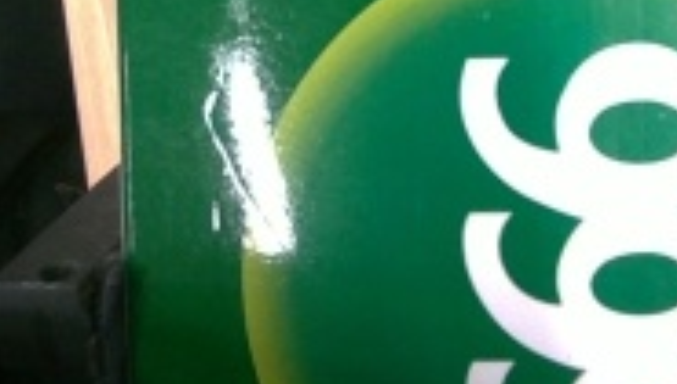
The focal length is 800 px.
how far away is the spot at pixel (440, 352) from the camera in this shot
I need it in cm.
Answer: 6.7 centimeters
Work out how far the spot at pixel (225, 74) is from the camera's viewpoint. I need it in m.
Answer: 0.068 meters
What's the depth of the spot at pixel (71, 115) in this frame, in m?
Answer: 0.335 meters
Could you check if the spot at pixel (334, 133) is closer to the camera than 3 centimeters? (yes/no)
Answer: No
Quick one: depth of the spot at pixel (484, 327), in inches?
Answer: 2.6 inches
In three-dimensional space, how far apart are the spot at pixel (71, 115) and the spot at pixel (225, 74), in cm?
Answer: 28.4 centimeters
